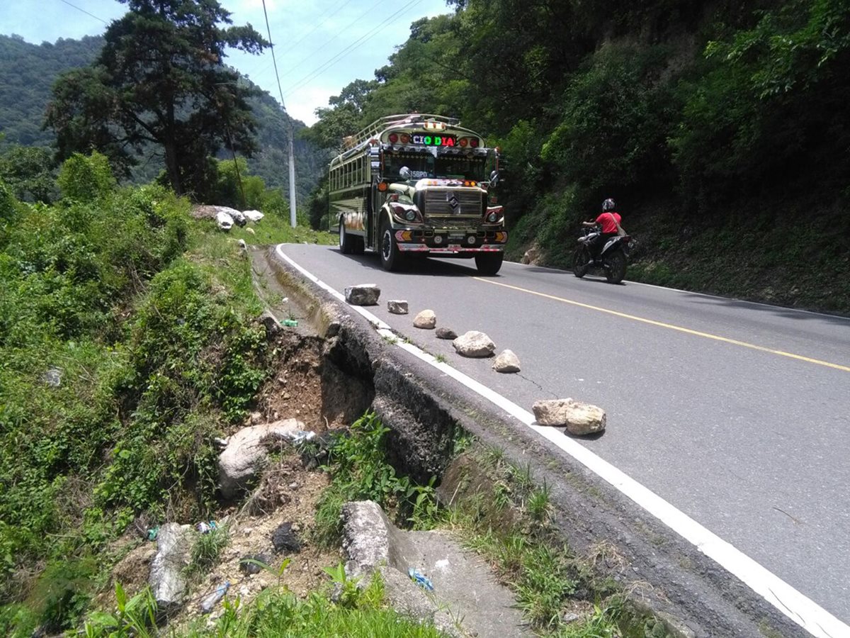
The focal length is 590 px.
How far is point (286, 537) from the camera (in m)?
4.27
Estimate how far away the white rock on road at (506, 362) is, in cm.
537.1
